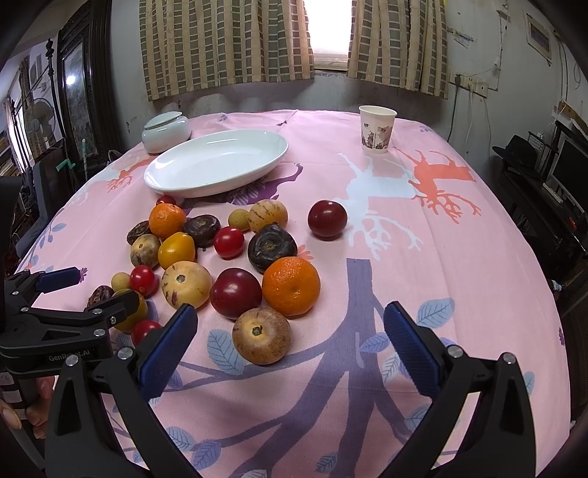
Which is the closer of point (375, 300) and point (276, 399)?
point (276, 399)

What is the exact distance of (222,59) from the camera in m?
0.739

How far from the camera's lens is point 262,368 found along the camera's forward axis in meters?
0.145

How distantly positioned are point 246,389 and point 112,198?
416 millimetres

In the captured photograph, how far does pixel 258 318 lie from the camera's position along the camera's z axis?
14.4 centimetres

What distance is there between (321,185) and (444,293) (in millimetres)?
215

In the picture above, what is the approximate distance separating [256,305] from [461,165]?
45.0cm

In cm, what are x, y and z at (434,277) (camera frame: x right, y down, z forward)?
(13.9, 3.6, 18.5)

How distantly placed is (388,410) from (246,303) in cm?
13.2

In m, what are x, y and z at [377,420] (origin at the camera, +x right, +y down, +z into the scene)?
(0.059, 0.122, 0.108)

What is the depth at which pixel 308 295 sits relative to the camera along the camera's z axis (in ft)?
0.531

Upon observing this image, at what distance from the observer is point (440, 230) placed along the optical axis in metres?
0.227

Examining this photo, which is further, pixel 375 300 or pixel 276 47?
pixel 276 47

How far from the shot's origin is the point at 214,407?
120 millimetres

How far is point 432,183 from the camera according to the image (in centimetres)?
29.6

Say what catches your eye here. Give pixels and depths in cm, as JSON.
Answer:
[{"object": "dark red plum", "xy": [235, 292], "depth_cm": 16.0}, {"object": "pale lidded ceramic jar", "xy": [165, 131], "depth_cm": 44.2}, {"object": "tan striped melon", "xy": [262, 335], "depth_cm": 13.7}, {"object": "lone plum", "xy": [326, 219], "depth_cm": 22.1}, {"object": "paper cup", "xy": [376, 128], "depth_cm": 35.0}, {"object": "empty white oval plate", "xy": [217, 165], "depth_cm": 37.1}]

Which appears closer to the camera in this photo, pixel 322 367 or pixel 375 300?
pixel 322 367

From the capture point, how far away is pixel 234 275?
0.168 m
